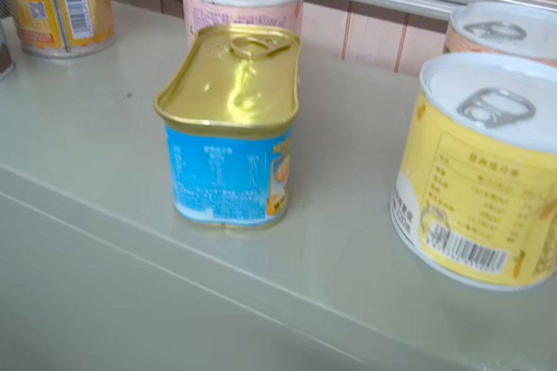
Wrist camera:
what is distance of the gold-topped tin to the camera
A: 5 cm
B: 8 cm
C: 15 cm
C
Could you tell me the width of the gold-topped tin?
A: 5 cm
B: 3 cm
A
